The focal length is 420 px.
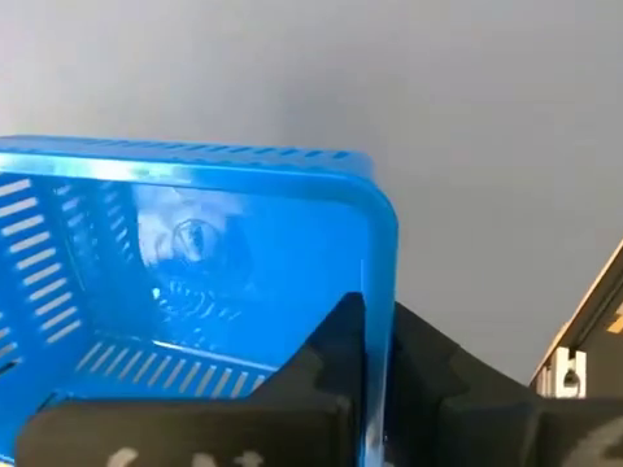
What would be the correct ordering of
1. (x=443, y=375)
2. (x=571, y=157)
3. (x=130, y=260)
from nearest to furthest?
1. (x=443, y=375)
2. (x=130, y=260)
3. (x=571, y=157)

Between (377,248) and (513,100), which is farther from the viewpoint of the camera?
(513,100)

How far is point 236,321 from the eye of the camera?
0.611 ft

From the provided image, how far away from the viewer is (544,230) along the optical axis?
10.40 inches

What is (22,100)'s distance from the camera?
215 millimetres

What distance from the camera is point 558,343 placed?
0.999 feet

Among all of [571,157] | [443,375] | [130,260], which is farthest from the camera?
[571,157]

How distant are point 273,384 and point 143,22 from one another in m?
0.203

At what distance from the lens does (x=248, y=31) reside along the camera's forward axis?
0.208 m

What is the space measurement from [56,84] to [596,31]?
0.281 m

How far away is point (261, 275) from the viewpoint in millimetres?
176

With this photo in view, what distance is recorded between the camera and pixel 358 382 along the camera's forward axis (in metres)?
0.063

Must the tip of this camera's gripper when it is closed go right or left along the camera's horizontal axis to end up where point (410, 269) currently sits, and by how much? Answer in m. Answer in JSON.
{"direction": "right", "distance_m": 0.050}

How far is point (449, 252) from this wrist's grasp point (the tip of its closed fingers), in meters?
0.175

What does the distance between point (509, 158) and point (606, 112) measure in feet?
0.199

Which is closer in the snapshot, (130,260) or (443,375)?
(443,375)

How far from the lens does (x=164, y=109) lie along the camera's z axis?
22.1 centimetres

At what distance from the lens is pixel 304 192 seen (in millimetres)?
72

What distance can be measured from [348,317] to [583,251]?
254mm

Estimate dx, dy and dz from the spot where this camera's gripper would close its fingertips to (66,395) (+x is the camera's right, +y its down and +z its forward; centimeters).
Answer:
(-11.8, 4.8, 7.1)

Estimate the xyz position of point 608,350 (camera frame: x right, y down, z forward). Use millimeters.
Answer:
(227, 90, 308)

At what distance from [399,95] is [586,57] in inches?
4.12

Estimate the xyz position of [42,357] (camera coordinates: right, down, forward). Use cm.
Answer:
(-11.3, 5.2, 17.9)

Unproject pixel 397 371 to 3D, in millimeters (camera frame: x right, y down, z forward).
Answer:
(16, 25, 75)

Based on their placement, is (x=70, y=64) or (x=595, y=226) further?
(x=595, y=226)

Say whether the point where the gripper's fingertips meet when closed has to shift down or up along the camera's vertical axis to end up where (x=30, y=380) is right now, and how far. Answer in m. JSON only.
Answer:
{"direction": "down", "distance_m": 0.040}

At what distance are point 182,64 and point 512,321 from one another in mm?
267
